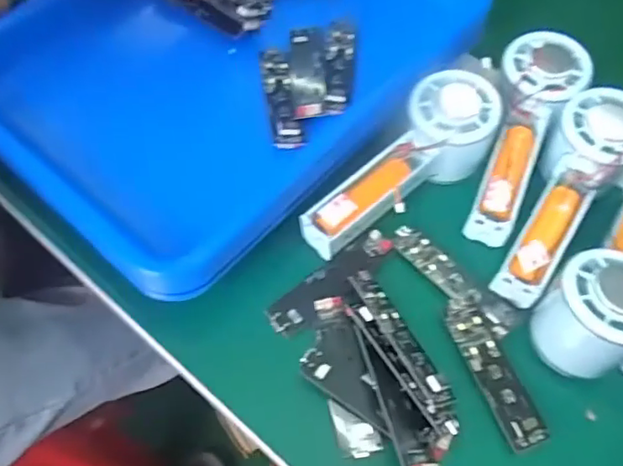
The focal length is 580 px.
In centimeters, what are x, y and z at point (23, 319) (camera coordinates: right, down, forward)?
(-25.4, 7.7, 51.5)

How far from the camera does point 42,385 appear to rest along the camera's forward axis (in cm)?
51.2

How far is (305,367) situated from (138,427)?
696 mm

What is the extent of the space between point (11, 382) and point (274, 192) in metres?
0.31

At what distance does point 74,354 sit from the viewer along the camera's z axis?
518 mm

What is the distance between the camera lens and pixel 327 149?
0.38 meters

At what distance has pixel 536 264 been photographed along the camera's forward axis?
1.154 ft

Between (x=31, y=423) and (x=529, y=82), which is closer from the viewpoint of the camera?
(x=529, y=82)

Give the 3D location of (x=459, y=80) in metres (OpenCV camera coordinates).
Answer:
(0.098, -0.101, 0.385)

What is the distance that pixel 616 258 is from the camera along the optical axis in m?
0.32

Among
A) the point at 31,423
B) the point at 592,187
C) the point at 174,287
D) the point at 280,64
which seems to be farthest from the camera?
the point at 31,423

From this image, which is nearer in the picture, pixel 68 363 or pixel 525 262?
pixel 525 262

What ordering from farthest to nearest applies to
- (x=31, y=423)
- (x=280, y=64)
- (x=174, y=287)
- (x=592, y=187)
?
(x=31, y=423), (x=280, y=64), (x=592, y=187), (x=174, y=287)

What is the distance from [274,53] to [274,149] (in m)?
0.09

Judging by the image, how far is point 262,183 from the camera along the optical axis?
372mm

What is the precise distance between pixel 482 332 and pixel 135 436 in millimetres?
738

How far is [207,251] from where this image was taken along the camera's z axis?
34.1cm

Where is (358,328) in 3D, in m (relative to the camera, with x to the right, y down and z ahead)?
(0.028, 0.056, 0.344)

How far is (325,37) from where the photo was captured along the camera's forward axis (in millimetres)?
434

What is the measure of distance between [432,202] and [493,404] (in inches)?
5.66

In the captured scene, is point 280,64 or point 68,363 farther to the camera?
point 68,363

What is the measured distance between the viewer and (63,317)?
522 millimetres

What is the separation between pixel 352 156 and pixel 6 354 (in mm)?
351
